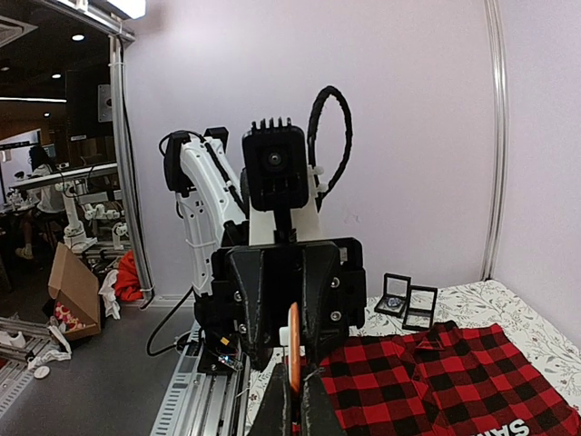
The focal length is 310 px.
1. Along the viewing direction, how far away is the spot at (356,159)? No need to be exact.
Close to 742 mm.
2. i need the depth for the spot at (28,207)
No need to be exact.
It's about 2473 mm away.
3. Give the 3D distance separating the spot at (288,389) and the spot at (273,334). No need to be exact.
Just about 116 mm.
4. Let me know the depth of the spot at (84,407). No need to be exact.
Estimated at 401 mm.
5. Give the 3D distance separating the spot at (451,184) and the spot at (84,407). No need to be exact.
About 993 mm, straight-line.
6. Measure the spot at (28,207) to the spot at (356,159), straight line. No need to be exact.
About 3440 mm.
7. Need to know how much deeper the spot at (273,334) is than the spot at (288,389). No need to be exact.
That's about 112 mm.
